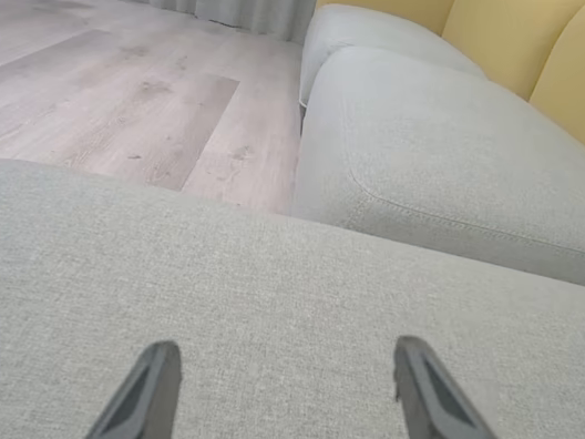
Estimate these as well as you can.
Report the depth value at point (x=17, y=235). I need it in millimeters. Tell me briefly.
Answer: Point (x=17, y=235) sits about 334mm away.
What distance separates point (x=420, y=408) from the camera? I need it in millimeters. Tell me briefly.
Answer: It's 85mm away.
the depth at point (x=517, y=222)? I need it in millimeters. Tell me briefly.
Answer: Maybe 667mm.
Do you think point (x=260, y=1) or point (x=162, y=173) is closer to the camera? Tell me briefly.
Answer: Point (x=162, y=173), by the look of it.
